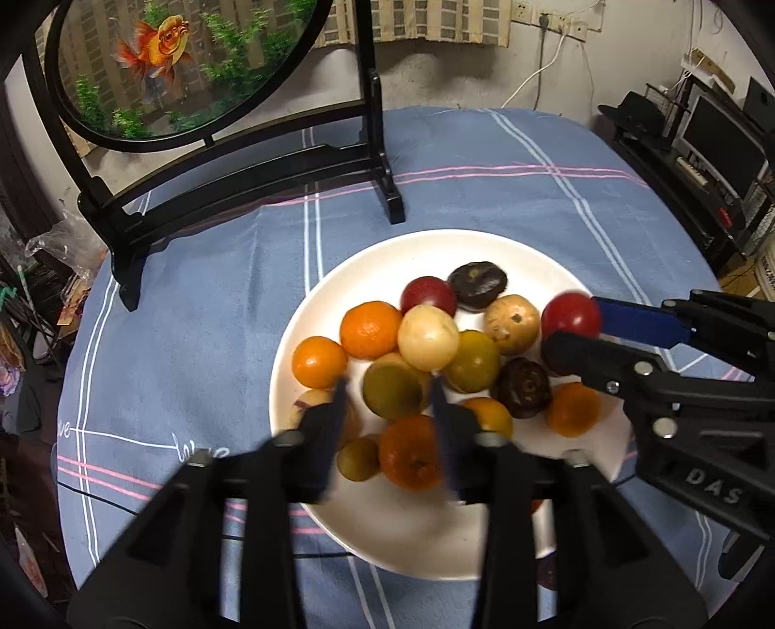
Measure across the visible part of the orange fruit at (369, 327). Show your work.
Physical size: about 3.8 cm
Opposite edges: (364, 359), (374, 301)
Size in the image = sqrt((374 - 364)^2 + (359 - 301)^2) = 59 px
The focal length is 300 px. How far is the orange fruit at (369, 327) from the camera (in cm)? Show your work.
Distance = focal length * physical size / size in the image = 300 * 3.8 / 59 = 19.3 cm
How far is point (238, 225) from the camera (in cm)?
30.7
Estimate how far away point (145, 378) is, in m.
0.21
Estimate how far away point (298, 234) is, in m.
0.30
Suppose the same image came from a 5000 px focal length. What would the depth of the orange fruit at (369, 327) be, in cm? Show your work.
Distance = focal length * physical size / size in the image = 5000 * 3.8 / 59 = 322.0 cm
